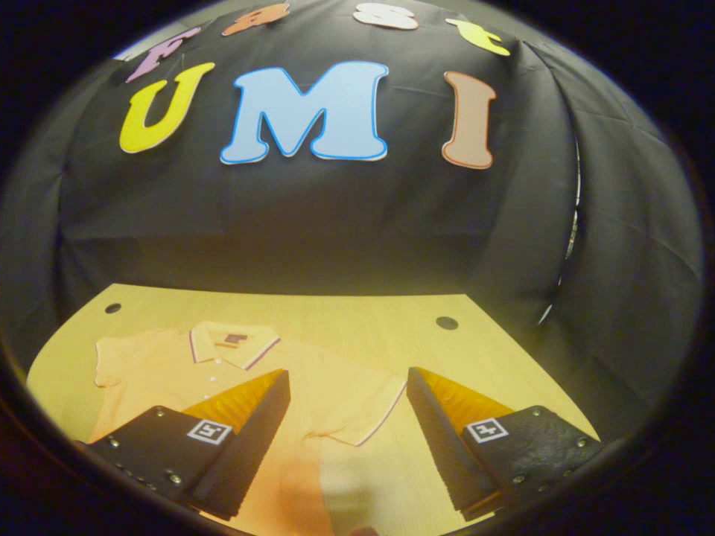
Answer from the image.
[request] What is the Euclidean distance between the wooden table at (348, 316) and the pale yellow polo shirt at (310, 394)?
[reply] 0.239 metres
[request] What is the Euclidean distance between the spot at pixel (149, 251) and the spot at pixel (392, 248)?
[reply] 0.654 metres
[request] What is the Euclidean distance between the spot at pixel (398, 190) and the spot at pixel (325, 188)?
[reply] 0.157 metres
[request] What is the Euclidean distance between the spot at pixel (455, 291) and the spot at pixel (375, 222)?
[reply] 0.334 metres
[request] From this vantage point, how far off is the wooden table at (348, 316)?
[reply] 0.516 metres
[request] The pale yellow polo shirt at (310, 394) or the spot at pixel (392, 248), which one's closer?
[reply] the pale yellow polo shirt at (310, 394)
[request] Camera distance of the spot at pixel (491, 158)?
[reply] 0.461 metres
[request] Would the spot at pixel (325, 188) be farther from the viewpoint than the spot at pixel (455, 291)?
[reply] no
